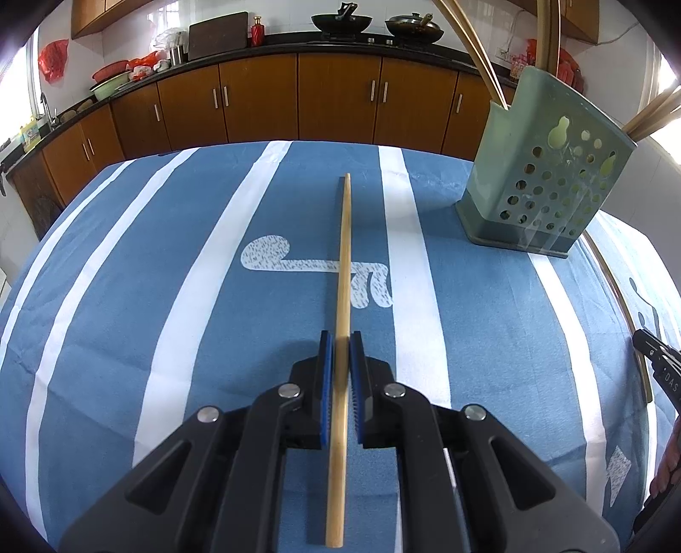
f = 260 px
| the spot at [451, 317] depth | 13.8 cm. |
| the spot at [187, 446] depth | 4.8 cm. |
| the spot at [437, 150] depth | 117.7 cm. |
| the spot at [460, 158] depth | 119.9 cm. |
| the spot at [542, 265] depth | 17.3 cm. |
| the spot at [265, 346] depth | 12.3 cm. |
